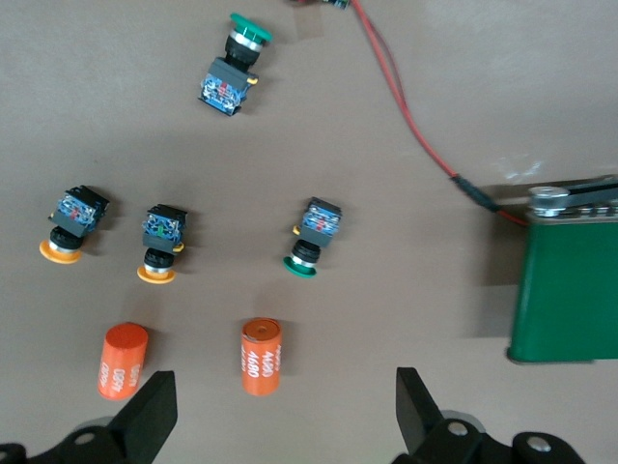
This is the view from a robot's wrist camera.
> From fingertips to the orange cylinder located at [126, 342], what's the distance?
Estimated at 34.3 centimeters.
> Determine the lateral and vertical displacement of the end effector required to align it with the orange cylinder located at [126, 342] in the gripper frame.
Go 20.6 centimeters to the left and 8.5 centimeters down.
